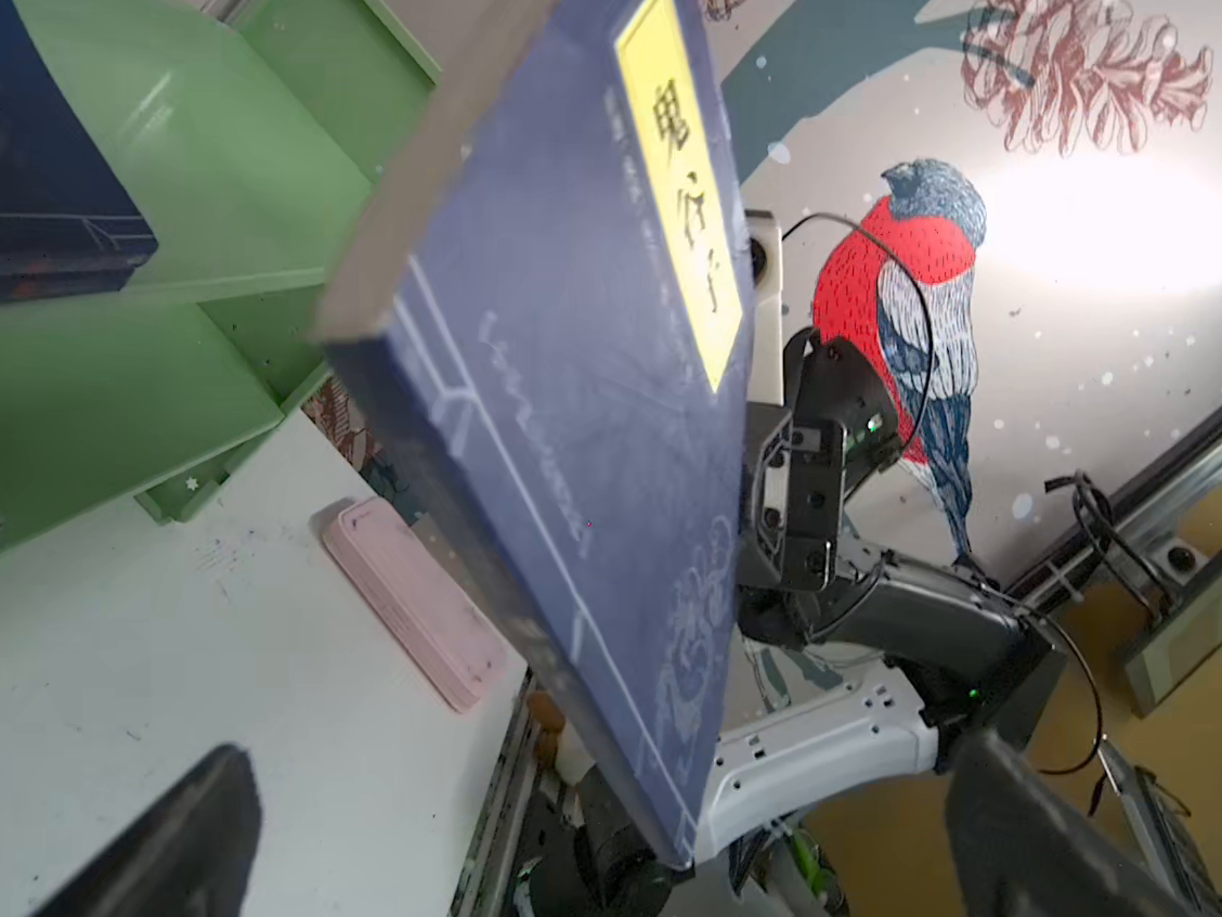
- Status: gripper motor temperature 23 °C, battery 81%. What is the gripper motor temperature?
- 23 °C
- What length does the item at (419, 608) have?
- 210 millimetres.
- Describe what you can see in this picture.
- A dark blue book with a yellow label is held up by a robot arm over a white table, with green bins, a pink case and a wall mural of a red-breasted bird around it.
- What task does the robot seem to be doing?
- It seems to be handling a book near some green bins.
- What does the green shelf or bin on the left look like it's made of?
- Smooth plastic or painted metal
